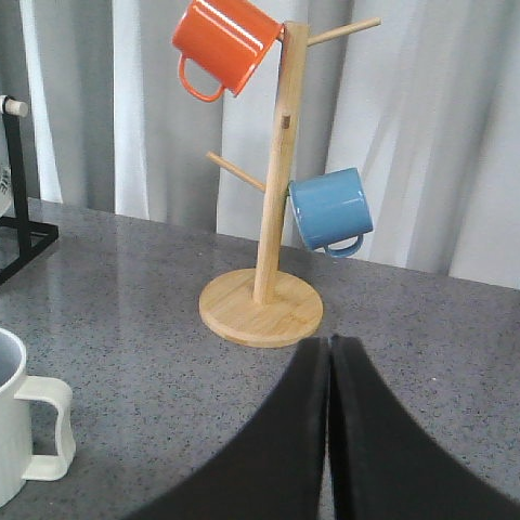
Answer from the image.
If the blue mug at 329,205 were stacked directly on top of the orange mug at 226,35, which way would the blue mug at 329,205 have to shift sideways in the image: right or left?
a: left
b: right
a
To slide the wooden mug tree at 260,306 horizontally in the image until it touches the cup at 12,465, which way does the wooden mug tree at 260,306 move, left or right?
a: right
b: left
b
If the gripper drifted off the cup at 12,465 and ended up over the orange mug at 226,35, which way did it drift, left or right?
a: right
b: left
a
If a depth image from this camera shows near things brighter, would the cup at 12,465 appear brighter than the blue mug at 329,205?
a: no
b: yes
b
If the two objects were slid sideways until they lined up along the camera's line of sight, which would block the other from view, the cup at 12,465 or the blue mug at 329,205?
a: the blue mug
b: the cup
b
